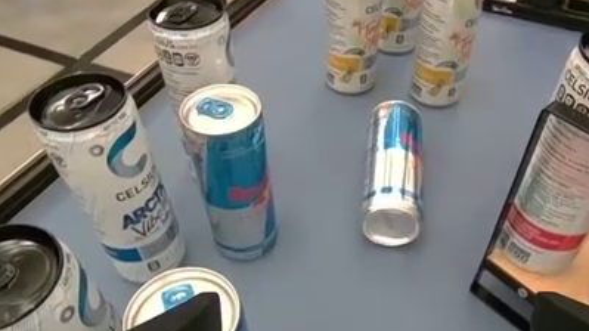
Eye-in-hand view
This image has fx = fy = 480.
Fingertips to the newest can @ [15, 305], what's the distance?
155 mm.
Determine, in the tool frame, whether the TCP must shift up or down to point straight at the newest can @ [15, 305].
Down.
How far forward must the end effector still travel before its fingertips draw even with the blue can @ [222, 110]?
212 mm.
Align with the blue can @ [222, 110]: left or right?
Left.
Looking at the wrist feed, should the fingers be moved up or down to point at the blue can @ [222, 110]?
Up.
